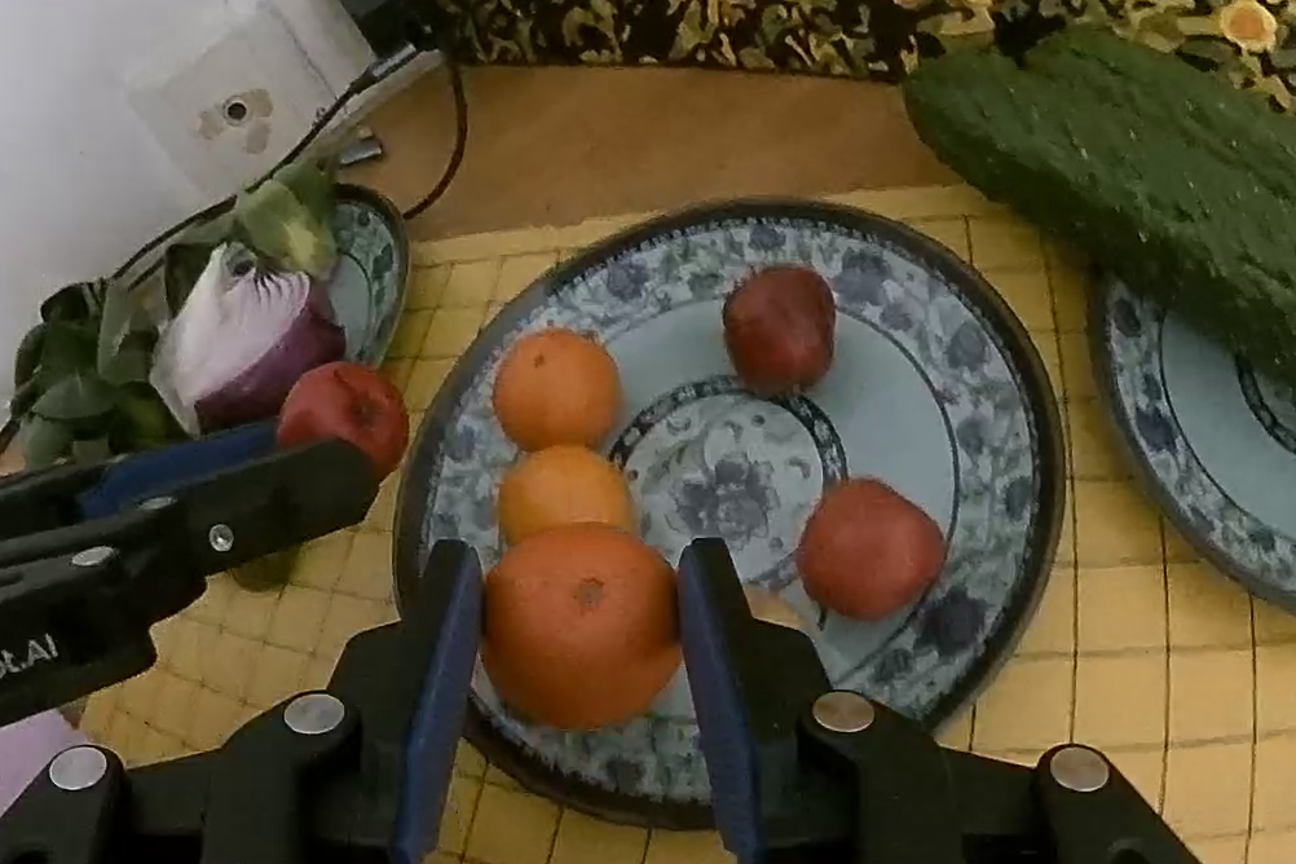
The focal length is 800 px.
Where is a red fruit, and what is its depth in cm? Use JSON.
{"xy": [348, 402], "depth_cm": 16.9}
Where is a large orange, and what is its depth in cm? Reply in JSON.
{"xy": [578, 607], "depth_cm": 11.6}
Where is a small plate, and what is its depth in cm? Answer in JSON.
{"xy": [938, 402], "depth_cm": 18.8}
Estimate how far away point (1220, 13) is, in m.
0.168
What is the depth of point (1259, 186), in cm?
13.2
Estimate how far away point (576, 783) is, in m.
0.160
